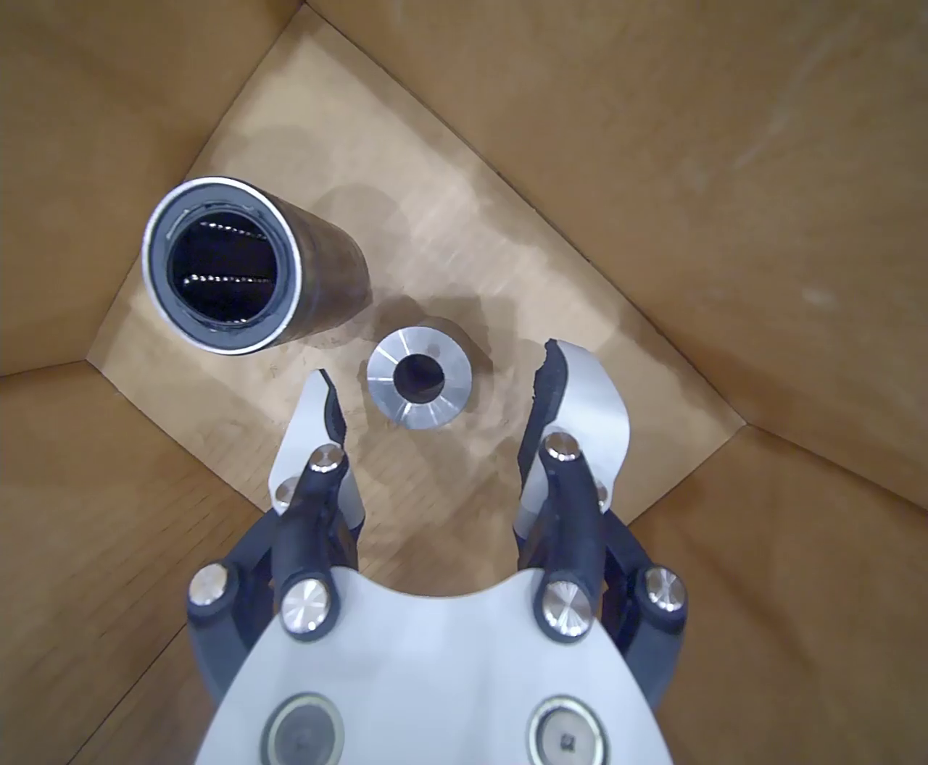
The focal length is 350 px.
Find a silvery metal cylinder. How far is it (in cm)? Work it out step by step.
Location: (420, 378)
Endpoints: (403, 328), (436, 427)
Size in pixels = sqrt((436 - 403)**2 + (427 - 328)**2) = 104 px
Physical size ~ 3.7 cm
Distance from the camera = focal length * physical size / size in pixels = 350 * 3.7 / 104 = 12.5 cm
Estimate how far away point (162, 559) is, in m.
0.14
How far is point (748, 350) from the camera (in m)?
0.11
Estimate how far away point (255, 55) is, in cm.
14.1
